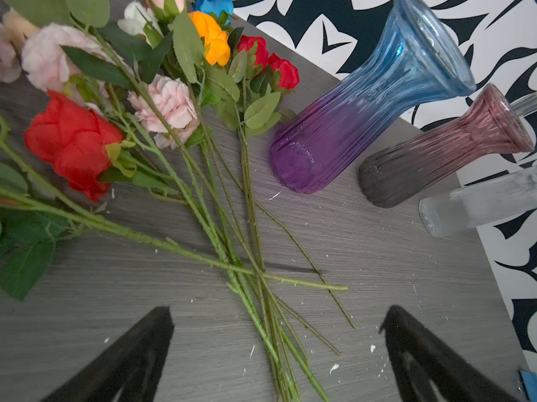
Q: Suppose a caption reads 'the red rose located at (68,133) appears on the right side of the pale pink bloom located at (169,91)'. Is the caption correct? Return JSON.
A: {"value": "no"}
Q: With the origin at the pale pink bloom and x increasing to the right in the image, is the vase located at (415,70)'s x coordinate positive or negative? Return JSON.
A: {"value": "positive"}
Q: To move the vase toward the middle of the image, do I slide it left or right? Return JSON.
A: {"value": "left"}
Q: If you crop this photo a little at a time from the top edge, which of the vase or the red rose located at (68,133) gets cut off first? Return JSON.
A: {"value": "the vase"}
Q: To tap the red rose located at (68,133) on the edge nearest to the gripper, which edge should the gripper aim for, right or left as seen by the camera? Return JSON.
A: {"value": "right"}
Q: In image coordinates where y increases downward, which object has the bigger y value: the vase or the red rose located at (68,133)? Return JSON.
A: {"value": "the red rose"}
